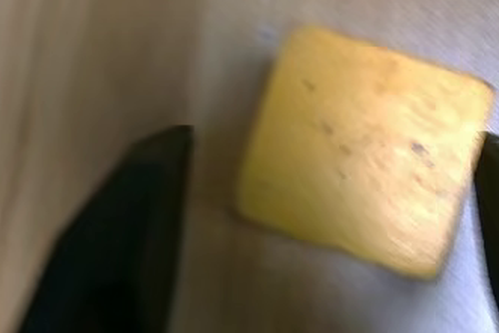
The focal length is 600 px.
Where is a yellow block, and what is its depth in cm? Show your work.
Location: (367, 140)
Edge pixels: (258, 117), (468, 184)
Size in pixels = √((468 − 258)² + (184 − 117)²) = 220 px
Real size ≈ 3.4 cm
Distance from the camera = focal length × real size ÷ size in pixels = 600 × 3.4 ÷ 220 = 9.3 cm
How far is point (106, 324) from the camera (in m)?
0.076
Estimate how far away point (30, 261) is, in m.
0.131
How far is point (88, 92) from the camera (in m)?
0.134
